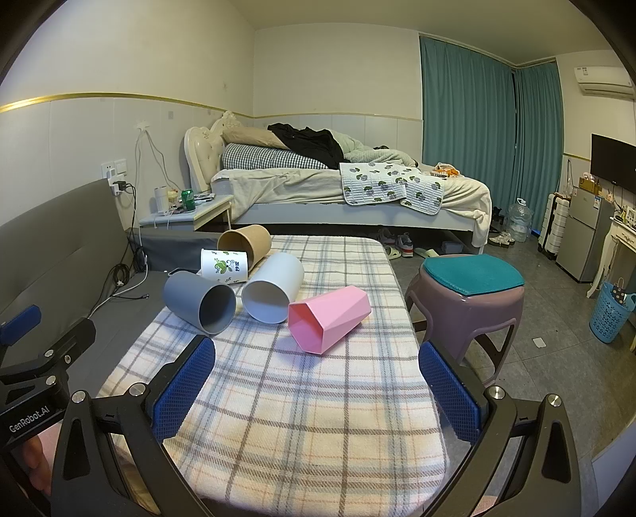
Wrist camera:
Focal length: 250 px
Operator: How far is the spot at pixel (509, 344) from me, looking through this camera, in mm? Roughly is fine. Format: JSON
Robot: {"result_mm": 521}
Operator: How far is the spot at pixel (268, 237) from me, looking through this camera, in mm? Roughly is fine. Format: JSON
Robot: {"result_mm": 504}
Operator: How far is the spot at pixel (201, 421) from me, looking through this camera, in mm? Roughly is fine. Format: JSON
Robot: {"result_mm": 189}
